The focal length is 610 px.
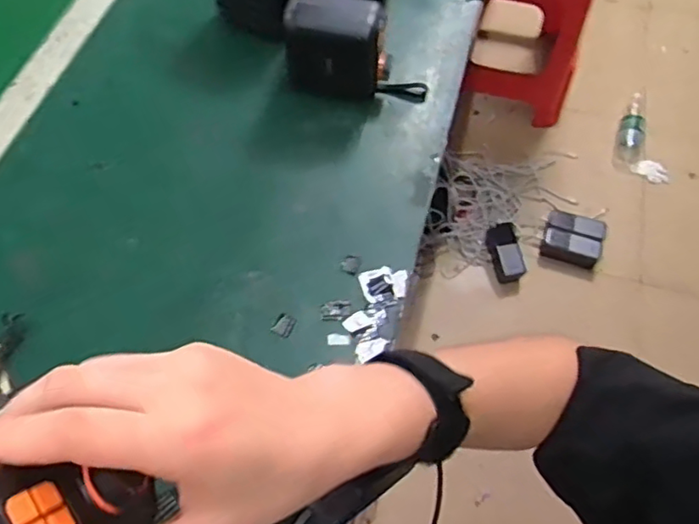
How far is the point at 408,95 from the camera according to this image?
0.631m

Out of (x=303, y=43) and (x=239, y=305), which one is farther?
(x=303, y=43)

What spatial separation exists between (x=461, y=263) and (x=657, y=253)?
0.609 metres

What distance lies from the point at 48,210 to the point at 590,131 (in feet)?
4.434

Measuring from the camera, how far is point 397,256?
0.538 m

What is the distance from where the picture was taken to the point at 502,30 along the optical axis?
1.887 m

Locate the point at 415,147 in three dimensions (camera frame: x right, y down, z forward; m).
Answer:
(0.066, -0.115, 0.604)

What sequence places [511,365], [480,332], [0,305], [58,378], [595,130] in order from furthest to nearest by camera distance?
[595,130], [480,332], [0,305], [511,365], [58,378]

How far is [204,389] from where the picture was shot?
0.753 ft

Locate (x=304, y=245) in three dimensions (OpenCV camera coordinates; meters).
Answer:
(-0.040, -0.015, 0.534)

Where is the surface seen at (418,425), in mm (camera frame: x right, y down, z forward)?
(34, 80, 297)

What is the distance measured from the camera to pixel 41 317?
1.586ft

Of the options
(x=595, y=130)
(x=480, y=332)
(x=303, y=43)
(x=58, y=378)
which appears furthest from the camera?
(x=595, y=130)

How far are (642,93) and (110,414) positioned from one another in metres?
1.762

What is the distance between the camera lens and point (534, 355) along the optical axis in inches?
15.27

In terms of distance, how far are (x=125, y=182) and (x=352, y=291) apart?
0.718ft

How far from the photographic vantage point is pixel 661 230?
62.56 inches

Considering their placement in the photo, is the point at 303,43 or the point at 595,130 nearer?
the point at 303,43

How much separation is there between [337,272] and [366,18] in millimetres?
238

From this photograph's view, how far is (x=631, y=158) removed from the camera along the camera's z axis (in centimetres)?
157.9

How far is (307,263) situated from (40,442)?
13.41 inches

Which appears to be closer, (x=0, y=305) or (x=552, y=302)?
(x=0, y=305)

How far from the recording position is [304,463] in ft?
0.788
